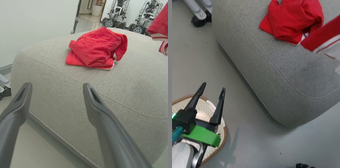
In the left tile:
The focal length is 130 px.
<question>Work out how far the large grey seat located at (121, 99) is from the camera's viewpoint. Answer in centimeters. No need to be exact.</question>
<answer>Approximately 33 cm.</answer>
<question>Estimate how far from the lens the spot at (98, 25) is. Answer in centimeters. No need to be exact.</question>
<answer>Approximately 365 cm.</answer>
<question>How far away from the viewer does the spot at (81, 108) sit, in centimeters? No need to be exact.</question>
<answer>Approximately 35 cm.</answer>
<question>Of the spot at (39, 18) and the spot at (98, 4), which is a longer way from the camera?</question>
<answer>The spot at (98, 4).</answer>
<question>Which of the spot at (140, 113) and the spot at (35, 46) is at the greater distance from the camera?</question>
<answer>The spot at (35, 46).</answer>
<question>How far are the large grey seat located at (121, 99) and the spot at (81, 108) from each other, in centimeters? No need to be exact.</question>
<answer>Approximately 10 cm.</answer>
